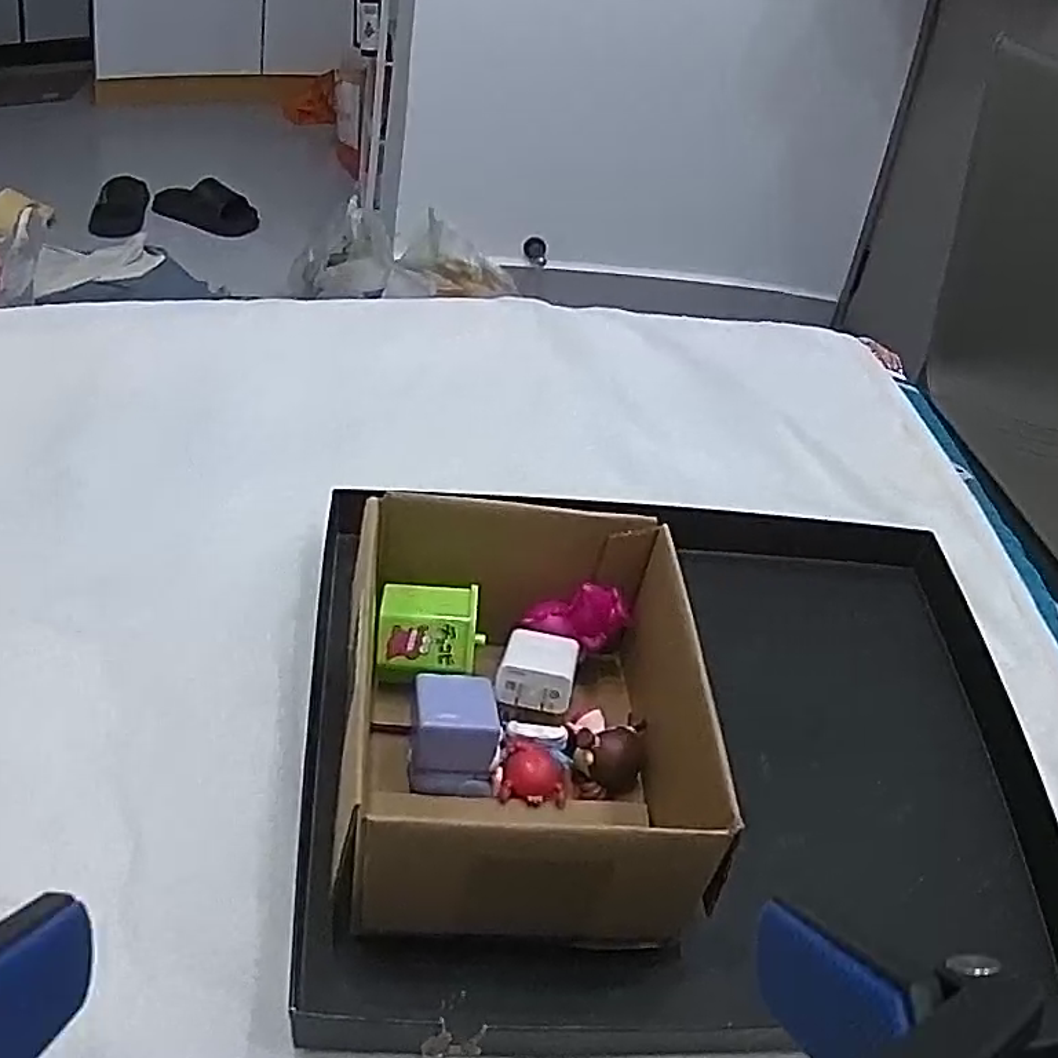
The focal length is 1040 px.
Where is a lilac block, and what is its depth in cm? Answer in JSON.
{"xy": [453, 729], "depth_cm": 48.7}
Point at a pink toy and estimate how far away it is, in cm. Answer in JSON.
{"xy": [577, 612], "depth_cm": 54.9}
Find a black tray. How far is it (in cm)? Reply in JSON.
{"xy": [853, 730], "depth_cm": 58.4}
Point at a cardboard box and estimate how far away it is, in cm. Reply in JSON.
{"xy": [522, 868], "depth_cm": 41.0}
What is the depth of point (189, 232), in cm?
197.2
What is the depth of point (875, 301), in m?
1.814
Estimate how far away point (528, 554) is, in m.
0.549
